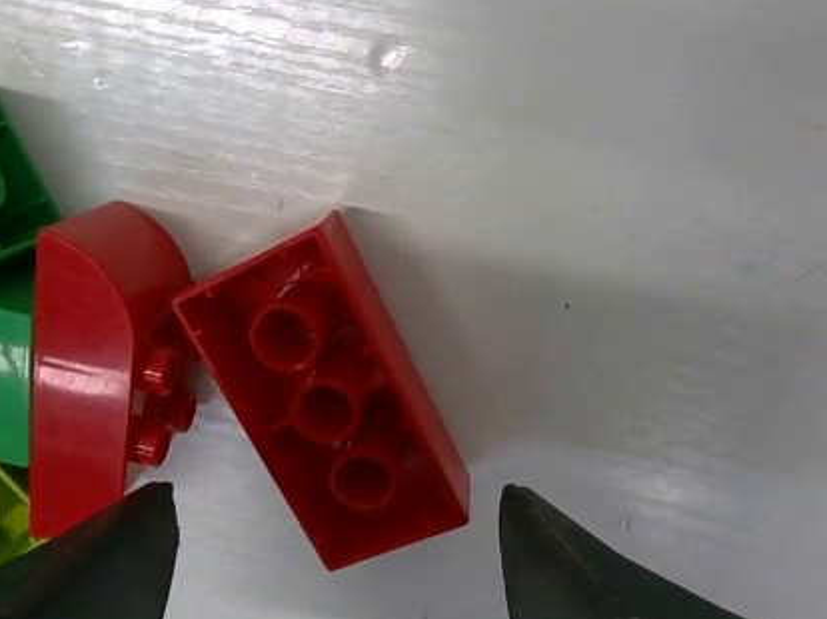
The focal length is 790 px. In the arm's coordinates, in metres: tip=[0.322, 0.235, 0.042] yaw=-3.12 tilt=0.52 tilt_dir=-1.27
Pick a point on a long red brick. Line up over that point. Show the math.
Long red brick: at (322, 390)
Going straight down, the gripper lands at: (338, 495)
Offset right in the image ≈ -0.004 m
Offset up in the image ≈ 0.021 m
Image right, in the arm's axes = (cos(yaw), sin(yaw)) = (cos(-3.12), sin(-3.12)) = (-1.000, -0.022)
Image up, in the arm's axes = (-sin(yaw), cos(yaw)) = (0.022, -1.000)
Move = offset right * image right + offset up * image up = -0.004 * (-1.000, -0.022) + 0.021 * (0.022, -1.000) = (0.004, -0.021) m
Target = tip + move = (0.322, 0.235) + (0.004, -0.021) = (0.326, 0.214) m
Length of the move = sqrt(0.004^2 + (-0.021)^2) = 0.021 m
Lined up before moving (within 0.02 m)? 0.021 >= 0.02, so no
